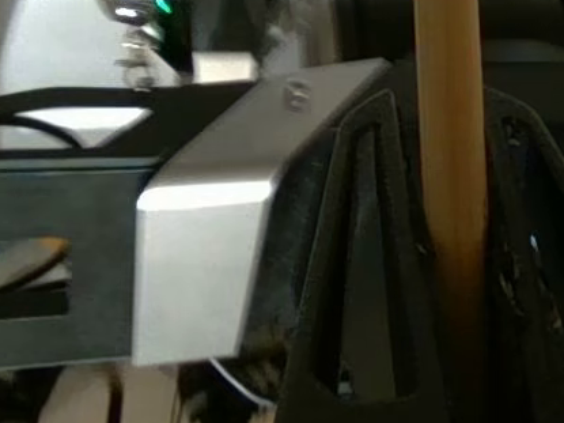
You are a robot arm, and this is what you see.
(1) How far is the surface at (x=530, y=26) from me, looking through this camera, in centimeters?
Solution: approx. 46.0 centimeters
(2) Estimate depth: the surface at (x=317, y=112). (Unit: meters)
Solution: approx. 0.372 meters
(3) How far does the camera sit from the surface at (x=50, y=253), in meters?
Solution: approx. 0.398 meters
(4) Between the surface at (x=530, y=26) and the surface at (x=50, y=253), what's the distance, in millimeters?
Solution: approx. 268 millimeters
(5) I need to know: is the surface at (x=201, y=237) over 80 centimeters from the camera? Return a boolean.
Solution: false
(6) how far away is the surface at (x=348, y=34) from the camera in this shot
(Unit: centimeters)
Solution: approx. 44.5 centimeters
